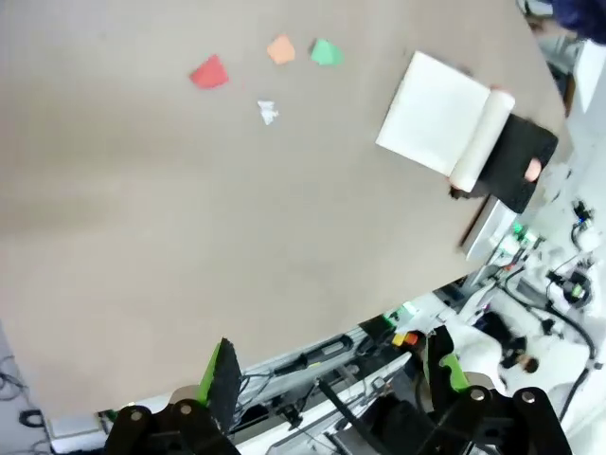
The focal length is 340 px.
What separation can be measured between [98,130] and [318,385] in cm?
79.5

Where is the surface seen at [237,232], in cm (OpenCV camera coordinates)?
(-5.6, 0.0, 29.1)

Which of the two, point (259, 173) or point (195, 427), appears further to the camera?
point (259, 173)

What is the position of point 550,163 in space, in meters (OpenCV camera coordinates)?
(1.632, -0.456, 1.824)

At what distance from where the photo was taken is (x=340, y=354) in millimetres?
981

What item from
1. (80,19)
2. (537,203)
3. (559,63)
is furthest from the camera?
(537,203)

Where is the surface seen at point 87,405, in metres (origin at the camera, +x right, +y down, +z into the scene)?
(-0.238, 0.190, 0.293)

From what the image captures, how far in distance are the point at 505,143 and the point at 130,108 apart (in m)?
0.316

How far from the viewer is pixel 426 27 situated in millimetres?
273

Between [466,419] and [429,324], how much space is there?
102.0 centimetres

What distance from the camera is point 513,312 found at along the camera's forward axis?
9.728 ft

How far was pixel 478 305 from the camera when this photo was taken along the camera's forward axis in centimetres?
227.2

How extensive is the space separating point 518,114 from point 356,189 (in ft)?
1.400

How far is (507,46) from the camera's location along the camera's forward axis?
14.91 inches

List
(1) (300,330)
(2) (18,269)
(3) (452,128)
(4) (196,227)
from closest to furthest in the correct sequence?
(2) (18,269)
(4) (196,227)
(3) (452,128)
(1) (300,330)

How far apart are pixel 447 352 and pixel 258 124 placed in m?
0.196

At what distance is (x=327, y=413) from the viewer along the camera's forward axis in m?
1.092

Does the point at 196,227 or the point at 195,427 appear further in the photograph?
the point at 196,227

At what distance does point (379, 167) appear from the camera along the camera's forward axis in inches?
14.16

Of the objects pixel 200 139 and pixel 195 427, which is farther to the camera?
pixel 200 139

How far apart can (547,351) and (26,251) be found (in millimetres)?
3969

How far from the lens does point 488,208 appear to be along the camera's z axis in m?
0.659

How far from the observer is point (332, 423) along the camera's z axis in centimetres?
122.8
